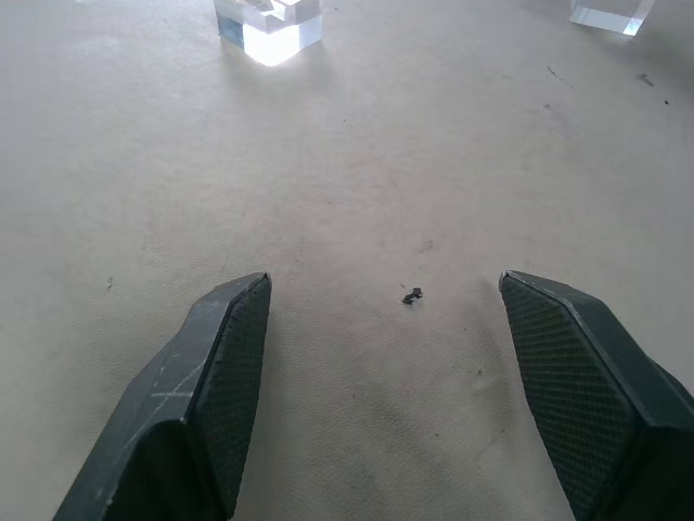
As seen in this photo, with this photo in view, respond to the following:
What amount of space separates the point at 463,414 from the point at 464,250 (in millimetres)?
46

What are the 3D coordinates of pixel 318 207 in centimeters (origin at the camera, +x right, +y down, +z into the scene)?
(-0.8, -1.5, 12.3)

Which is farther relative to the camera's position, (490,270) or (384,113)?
(384,113)

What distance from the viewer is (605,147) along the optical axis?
6.09 inches

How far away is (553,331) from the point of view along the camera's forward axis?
8.0 centimetres

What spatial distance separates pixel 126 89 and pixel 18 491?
128 millimetres

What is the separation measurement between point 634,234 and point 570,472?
0.287 feet

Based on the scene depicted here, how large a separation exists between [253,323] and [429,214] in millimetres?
63

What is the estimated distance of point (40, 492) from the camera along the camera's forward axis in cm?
7.8

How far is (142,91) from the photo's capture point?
149 millimetres

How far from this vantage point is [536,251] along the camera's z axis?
12.1 centimetres

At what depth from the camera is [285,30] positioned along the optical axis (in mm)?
164

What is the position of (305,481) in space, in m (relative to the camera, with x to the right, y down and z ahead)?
(-0.008, 0.044, 0.083)

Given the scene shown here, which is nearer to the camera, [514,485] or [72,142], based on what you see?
[514,485]

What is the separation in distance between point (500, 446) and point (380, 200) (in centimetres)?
7.3

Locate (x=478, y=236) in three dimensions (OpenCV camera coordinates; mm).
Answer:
(38, -7, 123)

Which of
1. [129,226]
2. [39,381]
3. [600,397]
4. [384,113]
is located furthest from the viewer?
[384,113]

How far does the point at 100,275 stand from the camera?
0.343ft

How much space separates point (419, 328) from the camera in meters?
0.105

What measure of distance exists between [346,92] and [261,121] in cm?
3.6

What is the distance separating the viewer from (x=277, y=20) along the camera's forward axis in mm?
158

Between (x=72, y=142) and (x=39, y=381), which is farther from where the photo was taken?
(x=72, y=142)

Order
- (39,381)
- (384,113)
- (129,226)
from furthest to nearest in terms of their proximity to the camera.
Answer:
(384,113) → (129,226) → (39,381)
